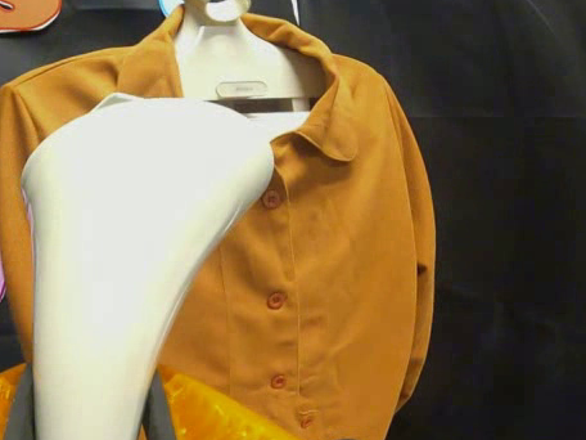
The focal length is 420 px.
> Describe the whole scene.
A rust-orange collared shirt with buttons down the front hangs on a white hanger against a black backdrop. A smooth white handheld device, which looks like a garment steamer, is held in front of it. Parts of an orange and dark gripper show at the bottom, and bits of colorful items appear at the left and top edges.
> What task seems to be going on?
Steaming a hanging shirt
> the depth at the orange button-up shirt seen at (x=315, y=247)?
Depth: 15.9 inches.
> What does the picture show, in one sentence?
A gripper holds a white, steamer-like device up to an orange button-up shirt on a white hanger in front of a black background.
